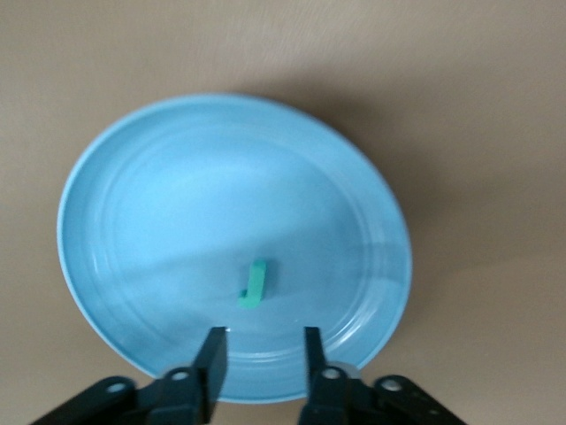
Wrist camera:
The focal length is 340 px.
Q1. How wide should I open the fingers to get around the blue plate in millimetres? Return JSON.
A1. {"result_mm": 194}

